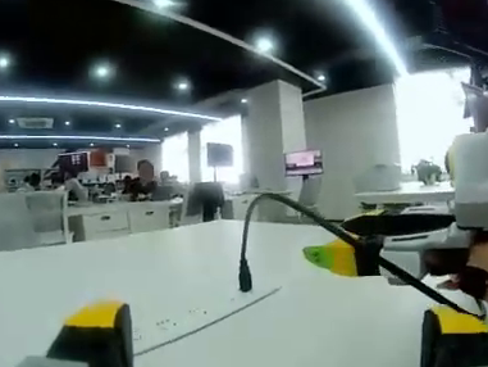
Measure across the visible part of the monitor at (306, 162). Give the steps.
True size ≈ 59.3 cm
Opposite edges: (284, 164), (321, 162)
Apparent size = √((321 − 284)² + (164 − 162)²) = 37 px
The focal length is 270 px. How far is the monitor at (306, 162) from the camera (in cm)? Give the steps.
Distance from the camera = focal length × true size ÷ apparent size = 270 × 59.3 ÷ 37 = 432.7 cm
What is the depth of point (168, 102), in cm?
530.9
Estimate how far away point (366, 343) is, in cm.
19.9
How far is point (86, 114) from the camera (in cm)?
481.3
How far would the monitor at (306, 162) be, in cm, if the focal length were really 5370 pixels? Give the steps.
Distance from the camera = focal length × true size ÷ apparent size = 5370 × 59.3 ÷ 37 = 8606.5 cm
